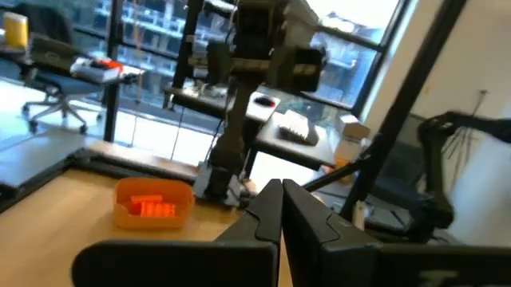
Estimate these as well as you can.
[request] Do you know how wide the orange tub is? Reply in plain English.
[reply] It measures about 15.9 cm.
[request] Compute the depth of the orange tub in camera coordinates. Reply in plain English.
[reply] Around 51.6 cm.
